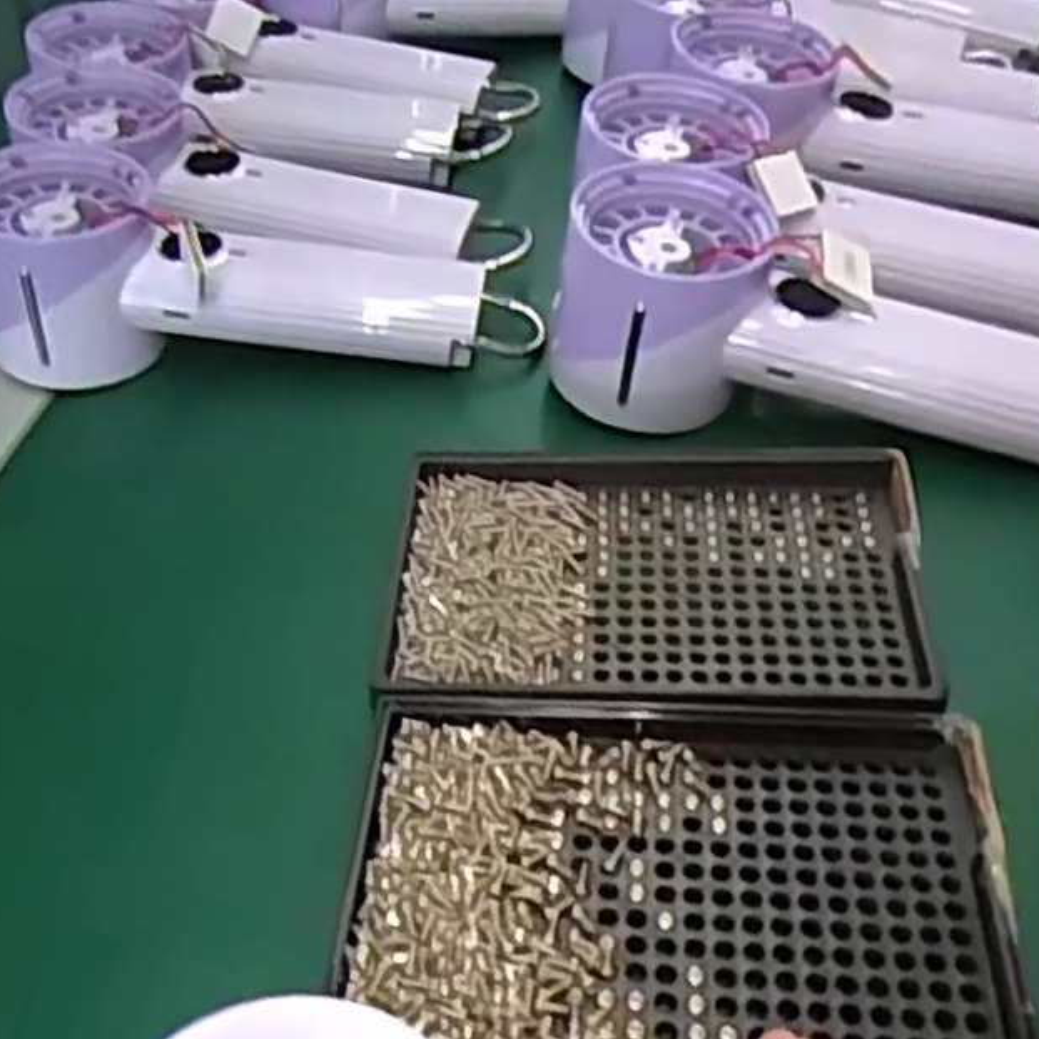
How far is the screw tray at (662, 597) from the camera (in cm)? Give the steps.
Edge pixels: (395, 582), (918, 578)
Actual size ~ 13.8 cm
Apparent size = sqrt((918 - 395)**2 + (582 - 578)**2) = 523 px
Focal length ~ 1220 px
Depth = focal length * actual size / apparent size = 1220 * 13.8 / 523 = 32.2 cm
